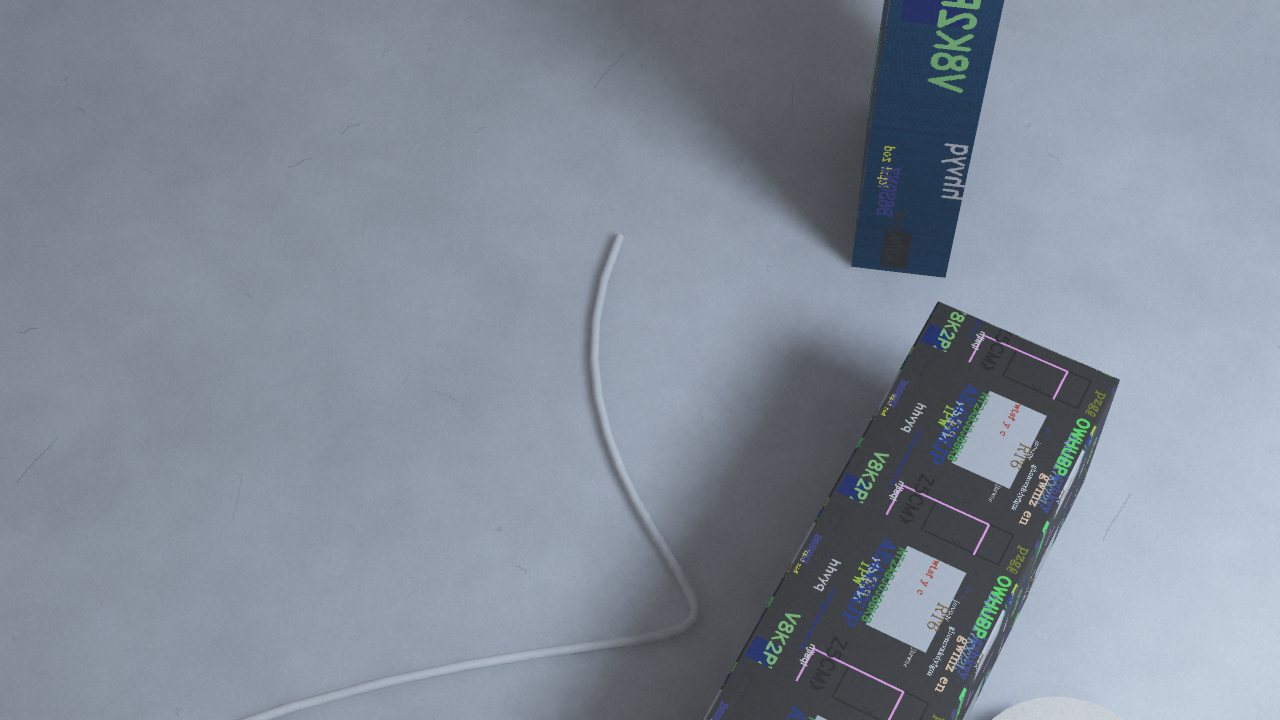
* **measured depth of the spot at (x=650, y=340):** 81 centimeters
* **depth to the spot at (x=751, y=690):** 66 centimeters
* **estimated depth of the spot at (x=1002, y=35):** 89 centimeters
